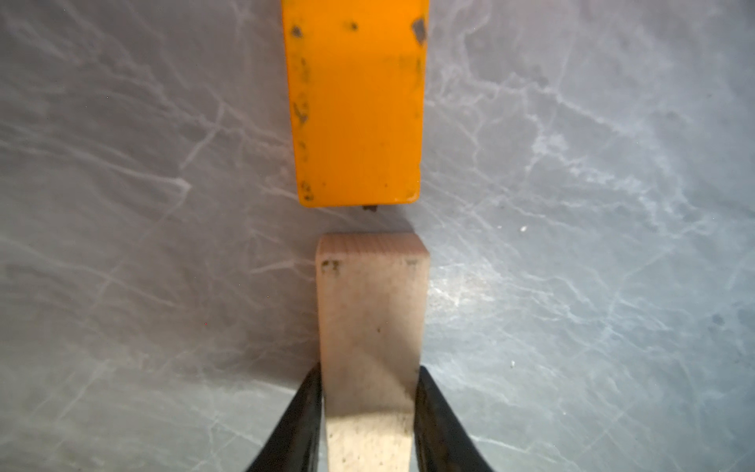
(1) How far left or right should I steer the arm to line up with the yellow block @ (355, 43), in inches?
Solution: left by 0.1 inches
